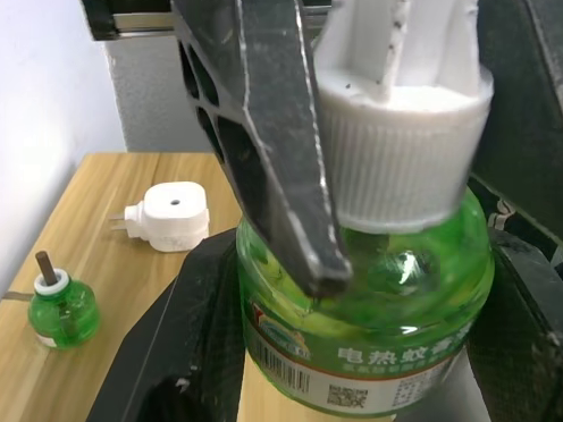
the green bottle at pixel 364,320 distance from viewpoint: 6 centimetres
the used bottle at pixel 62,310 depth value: 33 centimetres
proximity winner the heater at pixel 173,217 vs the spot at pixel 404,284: the spot at pixel 404,284
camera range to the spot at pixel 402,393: 7 centimetres
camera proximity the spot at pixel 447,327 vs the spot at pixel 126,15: the spot at pixel 447,327
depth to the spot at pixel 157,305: 7 centimetres
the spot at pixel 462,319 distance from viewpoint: 7 centimetres
